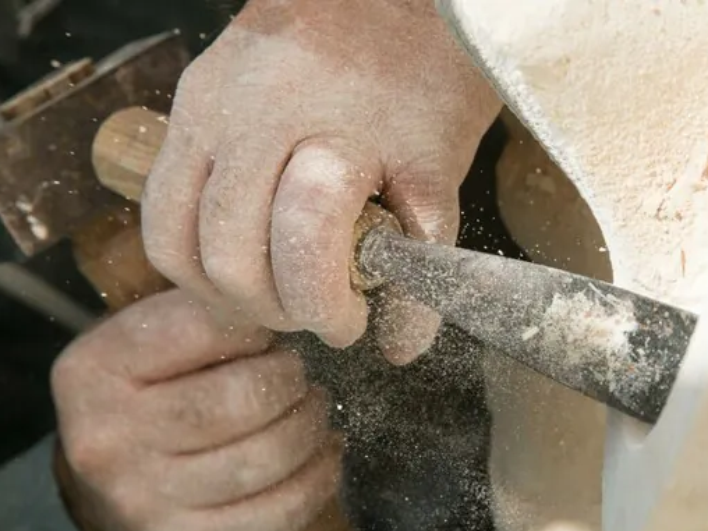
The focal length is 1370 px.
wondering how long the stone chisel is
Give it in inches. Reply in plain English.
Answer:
I'd say 8.5 inches.
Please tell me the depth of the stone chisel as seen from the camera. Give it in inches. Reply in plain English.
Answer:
Roughly 19.0 inches.
